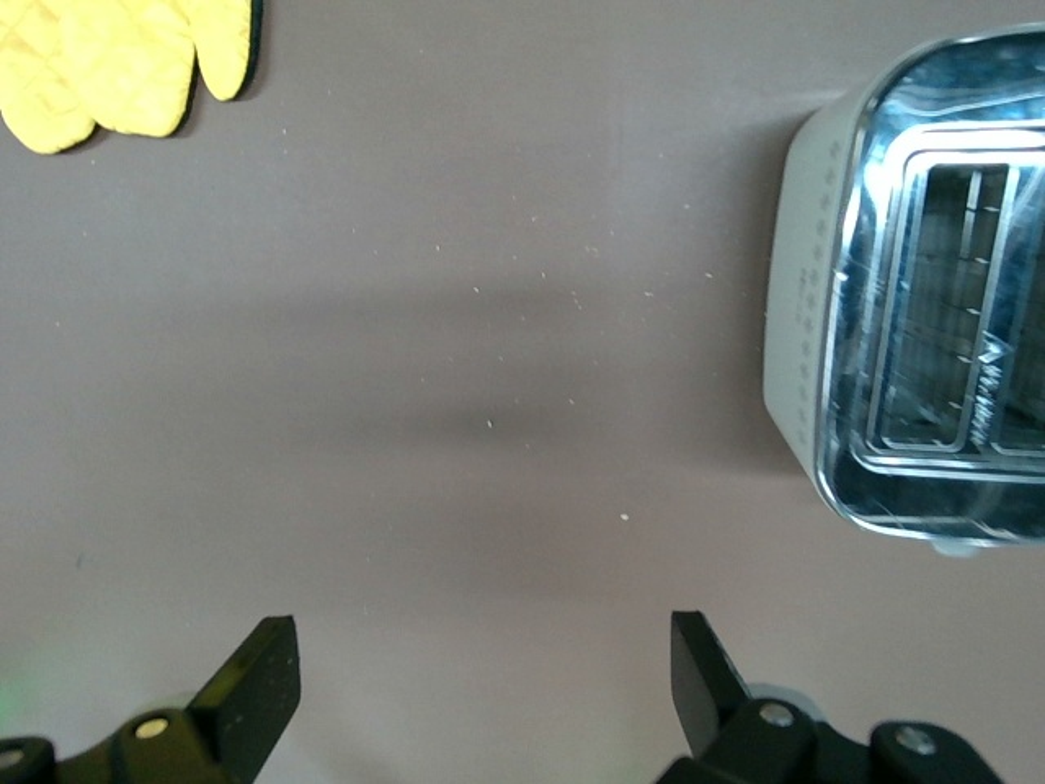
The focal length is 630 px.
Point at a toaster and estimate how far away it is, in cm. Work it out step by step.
Position in the image: (916, 311)
Opposite edges: (903, 54), (903, 536)
Apparent size = 536 - 54 = 482 px
Physical size ≈ 23.8 cm
Depth = focal length × physical size / apparent size = 630 × 23.8 / 482 = 31.1 cm
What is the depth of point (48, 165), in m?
0.561
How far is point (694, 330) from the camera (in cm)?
50.2
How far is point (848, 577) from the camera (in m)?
0.533
